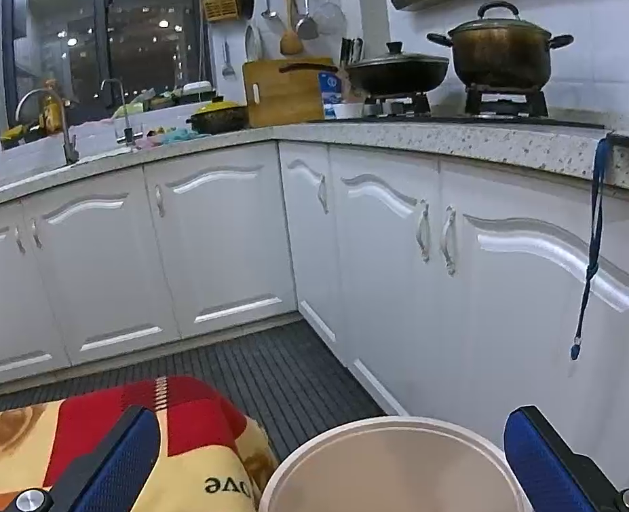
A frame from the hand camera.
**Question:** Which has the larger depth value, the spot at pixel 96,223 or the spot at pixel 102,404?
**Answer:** the spot at pixel 96,223

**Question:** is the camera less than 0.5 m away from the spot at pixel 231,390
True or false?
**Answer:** false

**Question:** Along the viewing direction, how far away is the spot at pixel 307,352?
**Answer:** 1.42 m

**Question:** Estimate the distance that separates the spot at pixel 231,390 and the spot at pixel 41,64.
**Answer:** 1.78 m

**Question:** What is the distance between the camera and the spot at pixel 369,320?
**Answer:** 1.00 m

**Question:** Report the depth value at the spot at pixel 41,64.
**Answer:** 1.58 m

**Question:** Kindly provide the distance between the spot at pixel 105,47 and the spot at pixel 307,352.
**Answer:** 1.70 m

